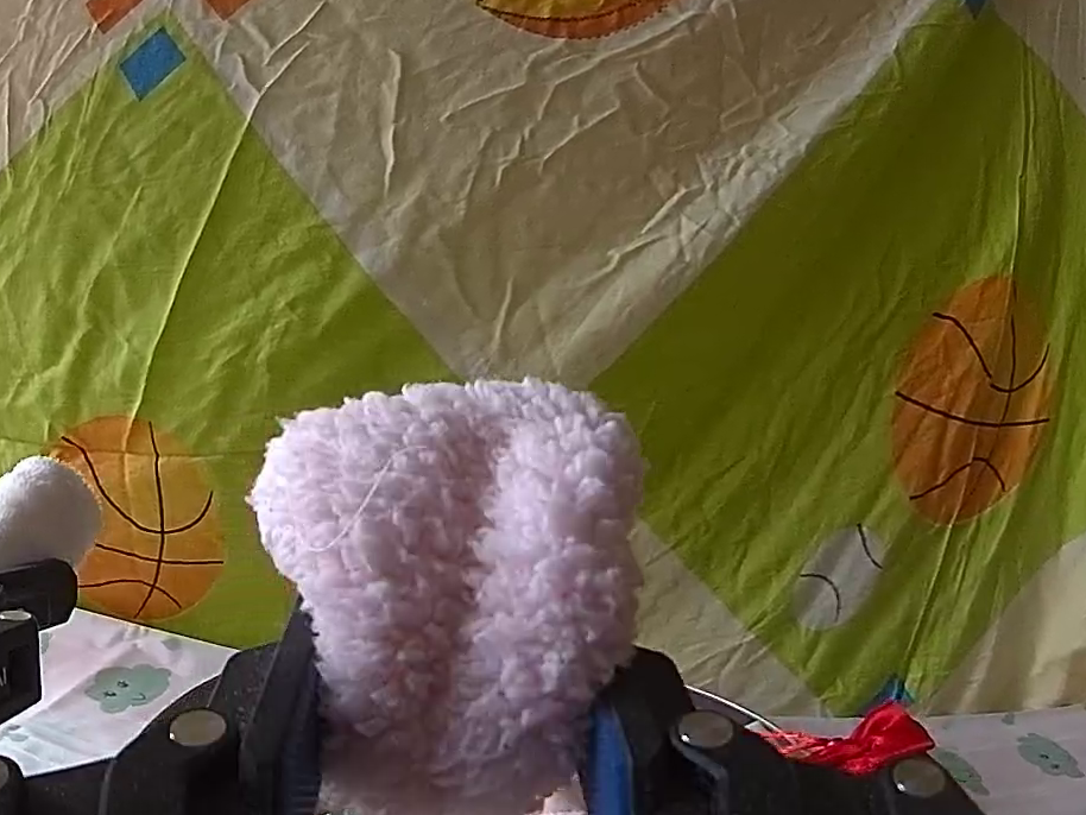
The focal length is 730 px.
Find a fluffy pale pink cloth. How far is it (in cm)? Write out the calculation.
Position in the image: (446, 529)
Edges: (305, 604), (635, 604)
Size in the image = 635 - 305 = 330 px
True size: about 4.6 cm
Depth = focal length * true size / size in the image = 730 * 4.6 / 330 = 10.2 cm
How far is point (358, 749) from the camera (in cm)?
9.4
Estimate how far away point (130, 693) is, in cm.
38.0
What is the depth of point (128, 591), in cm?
46.1
